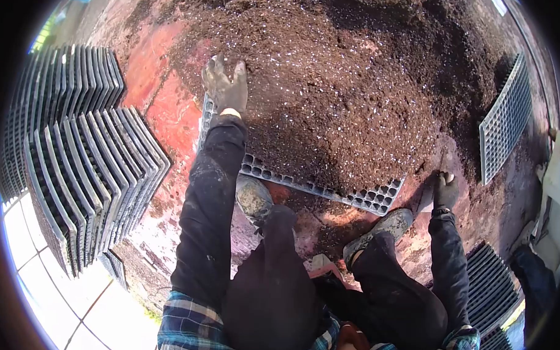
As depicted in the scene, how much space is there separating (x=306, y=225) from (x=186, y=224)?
365 millimetres

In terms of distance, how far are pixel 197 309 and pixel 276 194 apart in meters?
0.380

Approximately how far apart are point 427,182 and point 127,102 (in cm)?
105.5

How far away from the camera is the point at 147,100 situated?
485 mm

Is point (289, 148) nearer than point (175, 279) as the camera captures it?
No

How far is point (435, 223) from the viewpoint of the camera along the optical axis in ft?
1.061

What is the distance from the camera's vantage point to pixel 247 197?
483mm

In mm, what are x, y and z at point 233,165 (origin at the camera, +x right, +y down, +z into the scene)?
(-80, -16, 322)

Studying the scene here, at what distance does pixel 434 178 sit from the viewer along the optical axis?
0.404 meters

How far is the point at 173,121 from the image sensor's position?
1.620ft

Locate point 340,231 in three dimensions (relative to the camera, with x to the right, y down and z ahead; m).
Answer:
(0.178, 0.164, 0.517)

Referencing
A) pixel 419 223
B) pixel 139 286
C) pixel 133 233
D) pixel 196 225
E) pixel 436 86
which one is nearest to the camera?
pixel 196 225

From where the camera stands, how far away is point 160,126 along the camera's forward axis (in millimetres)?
508

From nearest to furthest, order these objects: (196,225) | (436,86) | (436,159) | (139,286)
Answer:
(196,225) → (436,86) → (436,159) → (139,286)

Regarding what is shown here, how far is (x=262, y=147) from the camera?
1.375 feet

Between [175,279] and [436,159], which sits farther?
[436,159]

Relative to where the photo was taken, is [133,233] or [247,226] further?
[133,233]

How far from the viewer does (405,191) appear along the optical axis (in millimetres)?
439

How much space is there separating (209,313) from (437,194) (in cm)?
52.7

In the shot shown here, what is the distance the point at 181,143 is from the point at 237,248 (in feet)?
1.289

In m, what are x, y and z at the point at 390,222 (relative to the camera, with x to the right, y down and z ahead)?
(0.298, 0.128, 0.438)

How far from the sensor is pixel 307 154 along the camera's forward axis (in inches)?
15.49

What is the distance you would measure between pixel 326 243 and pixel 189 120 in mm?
546
